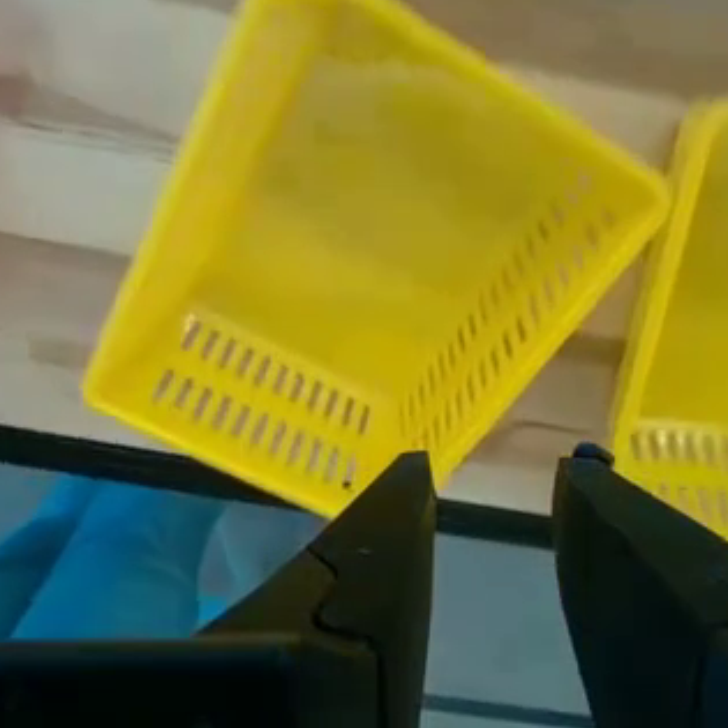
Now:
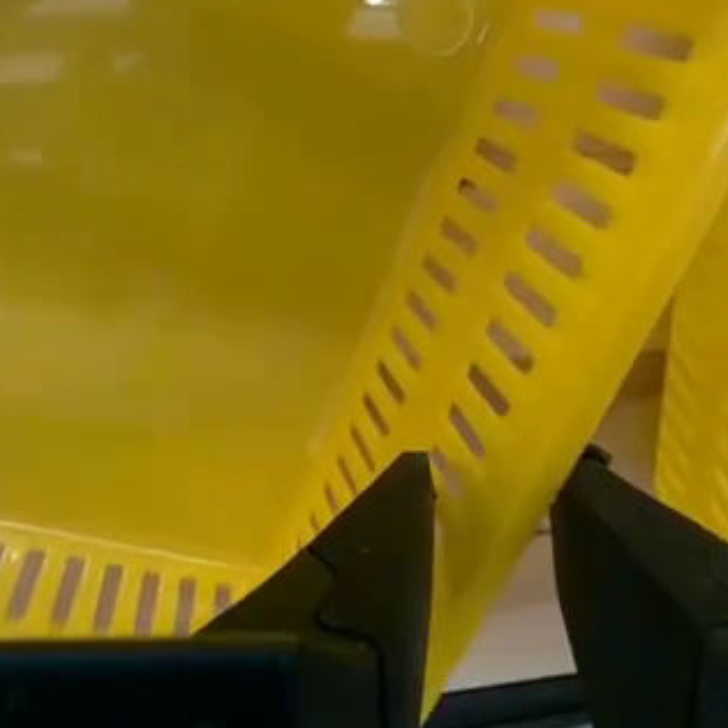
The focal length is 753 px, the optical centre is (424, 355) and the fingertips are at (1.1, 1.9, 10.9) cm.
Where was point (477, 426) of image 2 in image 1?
[499, 360]
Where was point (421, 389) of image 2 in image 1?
[483, 333]
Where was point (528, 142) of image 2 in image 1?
[556, 237]
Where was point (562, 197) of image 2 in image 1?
[556, 266]
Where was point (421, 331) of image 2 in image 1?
[491, 304]
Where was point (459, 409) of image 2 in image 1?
[494, 350]
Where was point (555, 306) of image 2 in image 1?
[539, 315]
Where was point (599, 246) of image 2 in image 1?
[561, 292]
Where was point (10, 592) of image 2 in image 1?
[272, 383]
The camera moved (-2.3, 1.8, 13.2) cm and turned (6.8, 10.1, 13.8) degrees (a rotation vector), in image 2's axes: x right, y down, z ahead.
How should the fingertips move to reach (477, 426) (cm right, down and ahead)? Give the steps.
Same point in image 1: (499, 360)
Lens distortion: small
With the camera's turn undone = (499, 360) rotated by (-6.8, -10.1, -13.8) degrees = (377, 447)
Parallax in x = 377 − 477 = -100 px
Pixels from centre = 377 − 424 = -47 px
Depth = (focal length × move right − pixels from centre × move ahead) ÷ parallax = (753 × (-2.3) − (-47) × 13.2) ÷ (-100) = (-1731.9 − (-620.4)) ÷ (-100) = -1111.5 ÷ (-100) = 11.1 cm
Right of the camera = (x − centre x) × depth ÷ focal length = (477 − 424) × 11.1 ÷ 753 = 0.8 cm
Down from the camera = (y − centre y) × depth ÷ focal length = (426 − 355) × 11.1 ÷ 753 = 1.0 cm
Offset = (right, down, depth) − fingertips = (0.8, 1.0, 11.1) − (1.1, 1.9, 10.9) = (-0.3, -0.9, 0.2) cm
Would the fingertips close on that exact spot? yes
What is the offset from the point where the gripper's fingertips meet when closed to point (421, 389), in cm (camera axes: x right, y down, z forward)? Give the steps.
Same point in image 1: (483, 333)
Lens distortion: small
With the camera's turn undone = (483, 333) rotated by (-6.8, -10.1, -13.8) degrees = (355, 424)
Parallax in x = 355 − 421 = -66 px
Pixels from centre = 355 − 424 = -69 px
Depth = (focal length × move right − pixels from centre × move ahead) ÷ parallax = (753 × (-2.3) − (-69) × 13.2) ÷ (-66) = (-1731.9 − (-910.8)) ÷ (-66) = -821.1 ÷ (-66) = 12.4 cm
Right of the camera = (x − centre x) × depth ÷ focal length = (421 − 424) × 12.4 ÷ 753 = 0.0 cm
Down from the camera = (y − centre y) × depth ÷ focal length = (389 − 355) × 12.4 ÷ 753 = 0.6 cm
Offset = (right, down, depth) − fingertips = (0.0, 0.6, 12.4) − (1.1, 1.9, 10.9) = (-1.1, -1.3, 1.5) cm
Would the fingertips close on that exact spot? no
